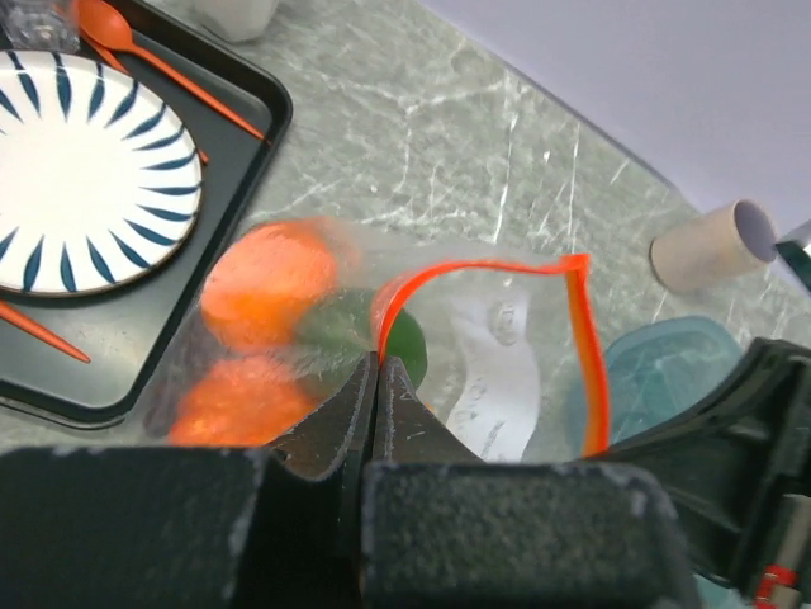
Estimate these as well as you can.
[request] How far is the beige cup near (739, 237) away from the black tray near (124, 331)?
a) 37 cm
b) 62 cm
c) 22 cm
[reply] b)
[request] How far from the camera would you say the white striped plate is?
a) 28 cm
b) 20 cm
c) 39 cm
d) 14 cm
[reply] c)
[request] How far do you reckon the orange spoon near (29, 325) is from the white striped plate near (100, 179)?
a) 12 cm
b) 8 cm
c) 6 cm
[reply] a)
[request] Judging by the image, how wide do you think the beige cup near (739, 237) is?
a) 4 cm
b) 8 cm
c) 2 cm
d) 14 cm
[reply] b)
